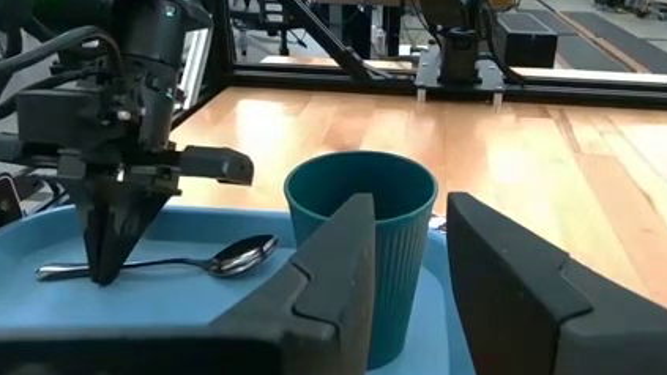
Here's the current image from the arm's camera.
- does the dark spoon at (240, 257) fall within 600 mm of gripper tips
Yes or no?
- Yes
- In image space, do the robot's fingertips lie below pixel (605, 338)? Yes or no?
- No
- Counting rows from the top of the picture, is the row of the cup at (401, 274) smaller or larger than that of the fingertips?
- Larger
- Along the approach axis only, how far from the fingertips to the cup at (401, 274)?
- 0.124 m
